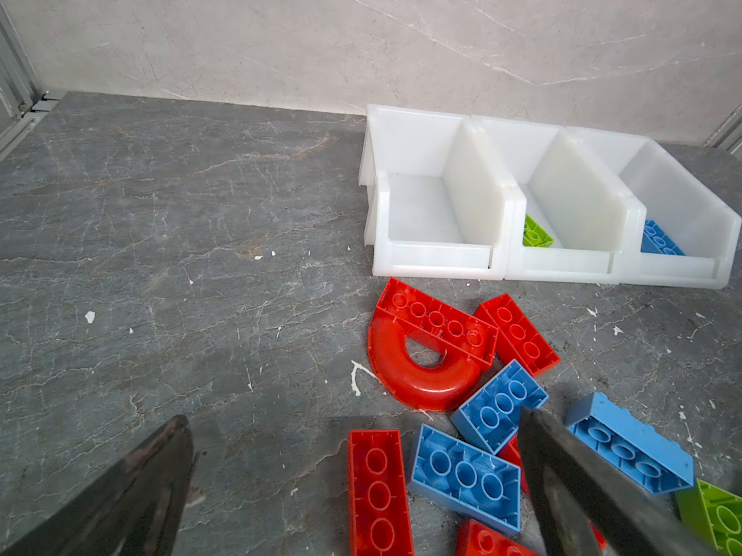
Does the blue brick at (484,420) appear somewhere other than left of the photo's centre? Yes
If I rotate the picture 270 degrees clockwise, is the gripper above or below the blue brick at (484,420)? Below
